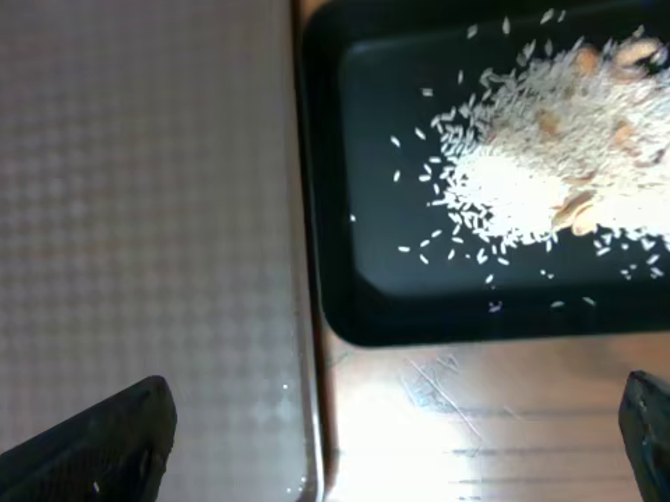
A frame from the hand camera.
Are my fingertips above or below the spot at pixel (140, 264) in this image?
In the image, the fingertips are below the spot at pixel (140, 264).
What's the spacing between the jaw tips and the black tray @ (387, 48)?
Right now, the black tray @ (387, 48) is 0.233 m from the gripper tips.
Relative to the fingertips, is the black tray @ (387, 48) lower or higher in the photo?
In the photo, the black tray @ (387, 48) appears higher than the fingertips.
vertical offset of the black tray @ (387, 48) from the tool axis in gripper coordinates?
For the arm to point straight at the black tray @ (387, 48), its up/down shift in the gripper frame is 0.068 m up.
